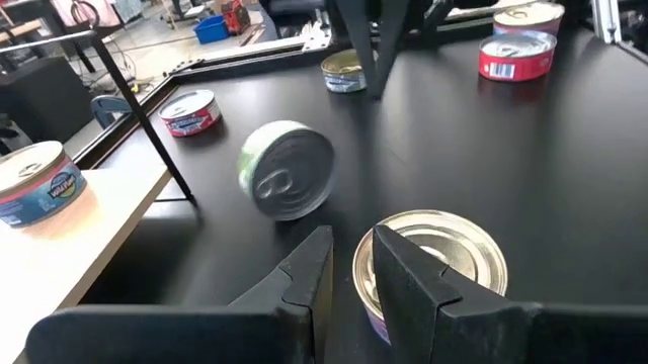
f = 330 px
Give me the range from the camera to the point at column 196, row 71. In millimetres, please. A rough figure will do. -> The depth is 670mm.
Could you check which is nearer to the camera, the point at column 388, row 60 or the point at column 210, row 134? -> Looks like the point at column 388, row 60.
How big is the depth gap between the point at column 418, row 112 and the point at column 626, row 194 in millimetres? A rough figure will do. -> Close to 149mm.
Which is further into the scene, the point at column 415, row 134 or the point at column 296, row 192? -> The point at column 415, row 134 is the farther one.
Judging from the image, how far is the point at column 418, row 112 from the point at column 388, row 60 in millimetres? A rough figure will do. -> 182mm
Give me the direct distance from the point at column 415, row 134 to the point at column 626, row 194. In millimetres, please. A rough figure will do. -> Roughly 187mm.
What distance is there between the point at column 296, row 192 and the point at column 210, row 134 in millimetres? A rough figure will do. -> Just about 246mm.
